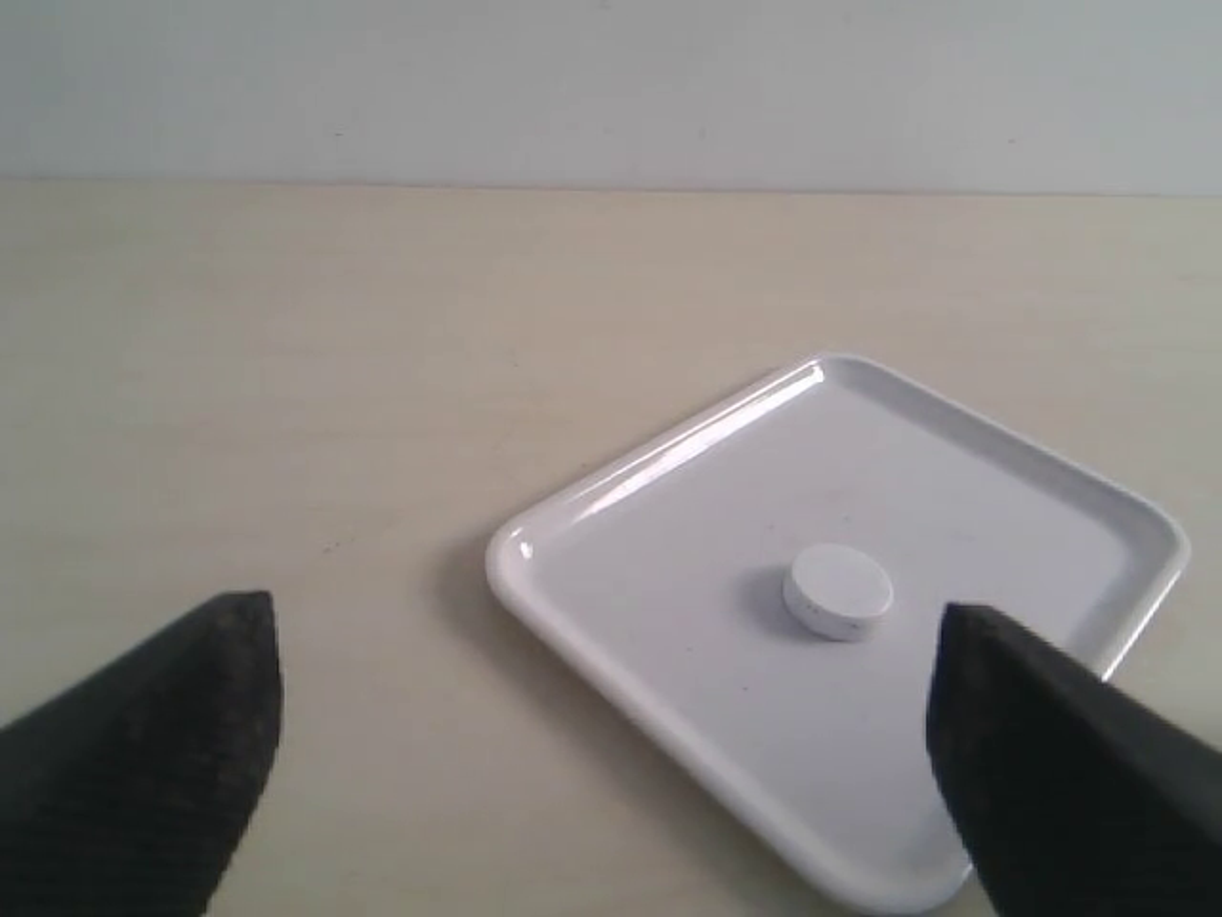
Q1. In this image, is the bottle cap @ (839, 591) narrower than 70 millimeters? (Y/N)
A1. Y

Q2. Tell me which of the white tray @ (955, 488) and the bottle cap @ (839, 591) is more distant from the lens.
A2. white tray

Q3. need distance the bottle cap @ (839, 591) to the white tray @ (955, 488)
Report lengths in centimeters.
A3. 11.5

